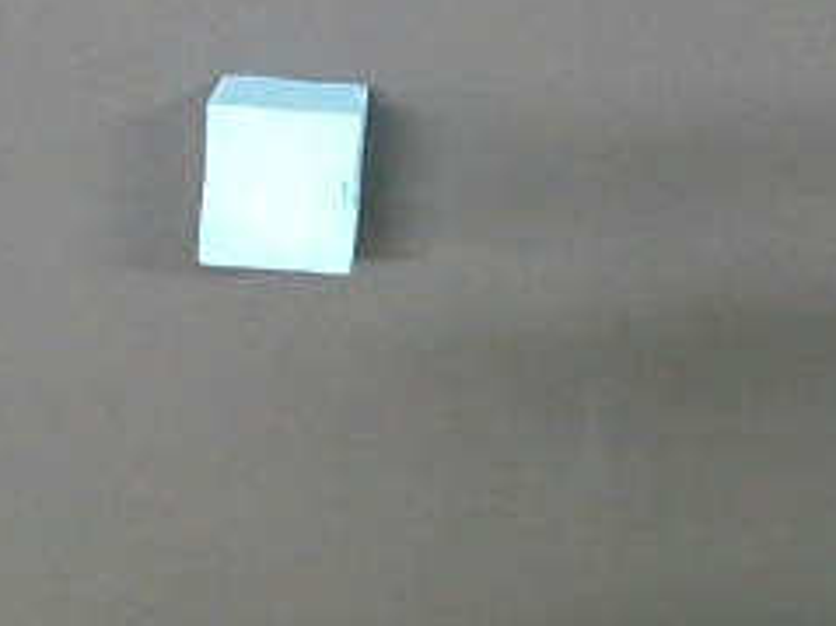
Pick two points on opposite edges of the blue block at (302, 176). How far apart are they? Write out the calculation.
Physical size ≈ 5.6 cm
Opposite edges: (207, 169), (357, 180)
Apparent size = √((357 − 207)² + (180 − 169)²) = 150 px
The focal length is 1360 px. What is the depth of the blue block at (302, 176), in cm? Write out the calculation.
Distance from the camera = focal length × physical size ÷ apparent size = 1360 × 5.6 ÷ 150 = 50.8 cm
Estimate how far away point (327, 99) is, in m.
0.521
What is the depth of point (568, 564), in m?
0.609
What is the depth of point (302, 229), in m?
0.503
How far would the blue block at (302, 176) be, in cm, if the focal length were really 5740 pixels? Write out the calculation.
Distance from the camera = focal length × physical size ÷ apparent size = 5740 × 5.6 ÷ 150 = 214.3 cm
